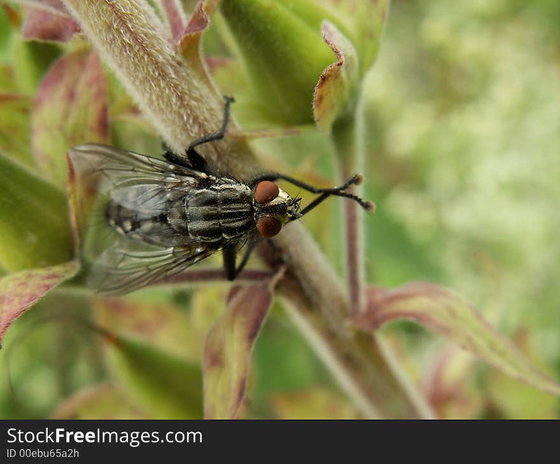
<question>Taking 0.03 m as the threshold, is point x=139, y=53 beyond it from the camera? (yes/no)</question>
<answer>yes</answer>
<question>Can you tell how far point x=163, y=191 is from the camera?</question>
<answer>0.058 m</answer>
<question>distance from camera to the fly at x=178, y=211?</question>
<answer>0.057 m</answer>
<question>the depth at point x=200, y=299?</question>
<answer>0.069 m</answer>
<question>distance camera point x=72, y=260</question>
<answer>0.055 m</answer>
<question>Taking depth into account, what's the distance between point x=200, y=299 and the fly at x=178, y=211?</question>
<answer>0.013 m</answer>
